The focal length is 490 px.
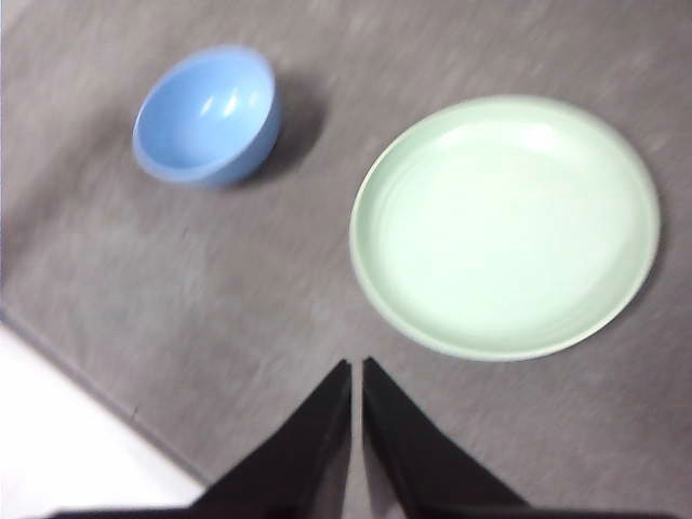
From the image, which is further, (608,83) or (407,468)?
(608,83)

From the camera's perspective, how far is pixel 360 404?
1.111ft

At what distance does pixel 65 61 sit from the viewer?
0.605m

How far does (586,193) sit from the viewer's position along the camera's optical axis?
0.344 m

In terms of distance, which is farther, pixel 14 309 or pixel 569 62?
pixel 14 309

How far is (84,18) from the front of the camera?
0.630 m

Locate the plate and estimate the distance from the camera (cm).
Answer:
(505, 225), 35.3 cm

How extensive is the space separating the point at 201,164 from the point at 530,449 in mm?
357

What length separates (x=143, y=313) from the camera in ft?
1.389

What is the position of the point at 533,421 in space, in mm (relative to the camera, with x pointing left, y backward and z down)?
(-111, -304, 101)

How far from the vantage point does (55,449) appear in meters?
0.397

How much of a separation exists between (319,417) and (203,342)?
1.074ft

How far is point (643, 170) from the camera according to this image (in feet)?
1.124

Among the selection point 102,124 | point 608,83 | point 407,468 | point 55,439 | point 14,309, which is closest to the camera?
point 407,468

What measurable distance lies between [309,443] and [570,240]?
0.300 metres

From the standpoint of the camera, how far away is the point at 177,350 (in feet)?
1.308

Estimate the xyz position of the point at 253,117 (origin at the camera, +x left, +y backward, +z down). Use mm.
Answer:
(96, -462, -133)

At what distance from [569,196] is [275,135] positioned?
0.240 meters
